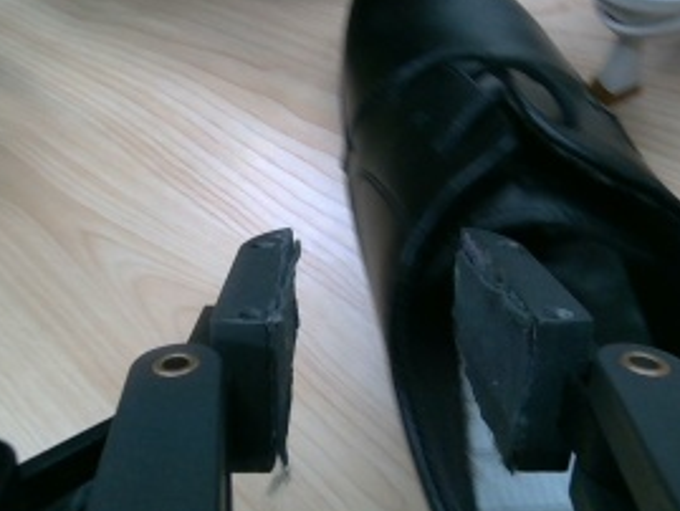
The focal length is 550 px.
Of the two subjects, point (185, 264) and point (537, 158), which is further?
point (185, 264)

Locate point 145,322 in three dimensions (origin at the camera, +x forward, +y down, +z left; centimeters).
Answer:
(24.2, 3.0, 8.6)

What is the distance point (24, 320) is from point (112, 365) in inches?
2.38

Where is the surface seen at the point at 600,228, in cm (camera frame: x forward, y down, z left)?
(9.8, -0.5, -4.6)

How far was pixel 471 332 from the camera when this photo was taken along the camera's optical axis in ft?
0.291

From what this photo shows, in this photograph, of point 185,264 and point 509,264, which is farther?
point 185,264

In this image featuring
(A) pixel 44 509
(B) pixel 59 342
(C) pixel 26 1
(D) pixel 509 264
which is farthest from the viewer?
(C) pixel 26 1

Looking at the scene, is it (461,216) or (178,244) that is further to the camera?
(178,244)

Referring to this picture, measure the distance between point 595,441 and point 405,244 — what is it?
4.4 centimetres

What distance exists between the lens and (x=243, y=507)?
0.197 m

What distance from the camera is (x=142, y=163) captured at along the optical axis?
0.940 feet

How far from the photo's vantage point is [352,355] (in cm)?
21.1

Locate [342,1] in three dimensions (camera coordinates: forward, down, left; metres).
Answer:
(0.303, -0.142, -0.001)

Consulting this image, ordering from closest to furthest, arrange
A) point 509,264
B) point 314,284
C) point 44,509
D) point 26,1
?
point 44,509 < point 509,264 < point 314,284 < point 26,1

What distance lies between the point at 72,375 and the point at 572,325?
22.9cm

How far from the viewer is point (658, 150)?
21.6 centimetres

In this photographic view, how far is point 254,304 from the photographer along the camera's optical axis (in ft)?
0.258

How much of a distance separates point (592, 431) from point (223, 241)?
0.663 ft

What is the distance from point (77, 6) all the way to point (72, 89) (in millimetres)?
84

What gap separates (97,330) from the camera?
24.7 cm

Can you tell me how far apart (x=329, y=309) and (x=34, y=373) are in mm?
140

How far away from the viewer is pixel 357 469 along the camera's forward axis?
0.193 metres

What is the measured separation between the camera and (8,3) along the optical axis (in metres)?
0.396
